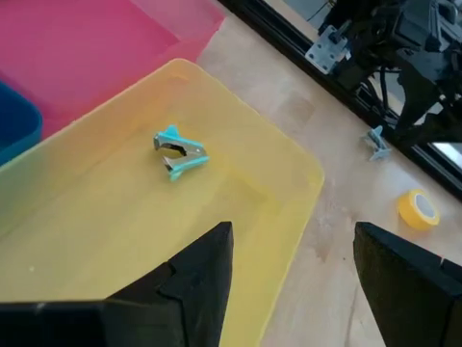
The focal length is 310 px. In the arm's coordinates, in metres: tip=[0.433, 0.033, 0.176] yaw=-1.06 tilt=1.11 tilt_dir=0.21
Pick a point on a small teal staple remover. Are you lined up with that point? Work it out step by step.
Small teal staple remover: at (180, 153)
Where the gripper would land if lowered straight down: (155, 332)
Gap right in the picture ≈ -0.012 m, ignoring height (the point only appears right of the landing spot because of the viewpoint)
Gap up in the picture ≈ 0.163 m
Picture right, in the arm's axes = (cos(yaw), sin(yaw)) = (cos(-1.06), sin(-1.06)) = (0.489, -0.872)
Picture up, in the arm's axes = (-sin(yaw), cos(yaw)) = (0.872, 0.489)
Move = gap right * picture right + gap up * picture up = -0.012 * (0.489, -0.872) + 0.163 * (0.872, 0.489) = (0.136, 0.090) m
New position = tip + move = (0.433, 0.033) + (0.136, 0.090) = (0.569, 0.123) m
Distance to move = sqrt(0.136^2 + 0.090^2) = 0.163 m
Lined up (within 0.02 m)? 0.163 >= 0.02, so no
